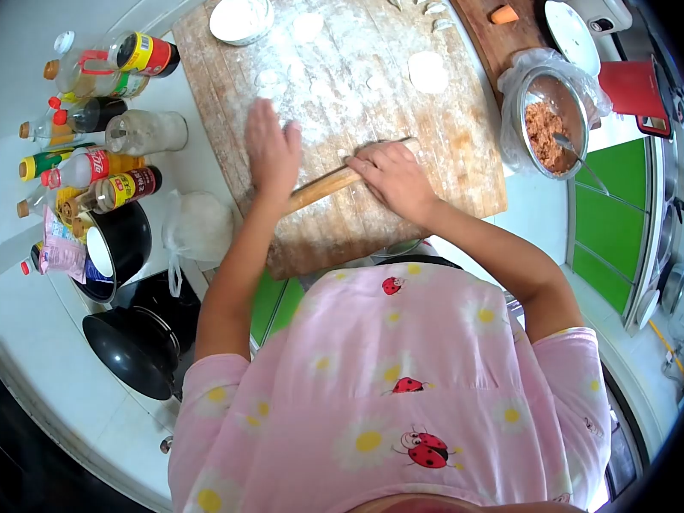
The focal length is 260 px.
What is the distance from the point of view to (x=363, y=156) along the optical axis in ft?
1.25

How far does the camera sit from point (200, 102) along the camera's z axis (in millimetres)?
354

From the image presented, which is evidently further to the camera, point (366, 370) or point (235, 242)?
point (235, 242)

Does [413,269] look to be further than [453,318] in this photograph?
Yes

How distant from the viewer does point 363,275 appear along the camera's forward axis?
338mm

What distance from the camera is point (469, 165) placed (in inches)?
15.94

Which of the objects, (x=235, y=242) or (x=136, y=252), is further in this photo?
(x=136, y=252)

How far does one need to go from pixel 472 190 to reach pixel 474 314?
0.27 m

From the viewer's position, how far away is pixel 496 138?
1.251ft

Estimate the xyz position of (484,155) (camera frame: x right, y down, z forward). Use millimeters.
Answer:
(261, -175, 396)

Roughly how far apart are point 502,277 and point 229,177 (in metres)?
0.46

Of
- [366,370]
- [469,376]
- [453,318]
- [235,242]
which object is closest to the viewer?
[469,376]

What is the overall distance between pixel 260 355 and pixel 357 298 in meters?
0.13

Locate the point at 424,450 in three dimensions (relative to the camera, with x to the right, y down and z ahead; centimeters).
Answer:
(6.3, 13.9, 14.3)

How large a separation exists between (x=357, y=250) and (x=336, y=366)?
0.894 ft

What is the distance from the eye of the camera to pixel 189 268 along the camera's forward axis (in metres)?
0.51

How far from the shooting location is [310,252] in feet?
1.56

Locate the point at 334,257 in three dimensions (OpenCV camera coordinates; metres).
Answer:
(-0.013, 0.001, 0.480)

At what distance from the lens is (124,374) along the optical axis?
50.0cm

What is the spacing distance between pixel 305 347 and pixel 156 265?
1.649 feet

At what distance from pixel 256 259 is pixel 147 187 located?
0.933ft

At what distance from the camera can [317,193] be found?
1.324 feet

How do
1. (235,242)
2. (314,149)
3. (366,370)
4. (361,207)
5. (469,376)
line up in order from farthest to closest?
(361,207) > (314,149) > (235,242) > (366,370) > (469,376)
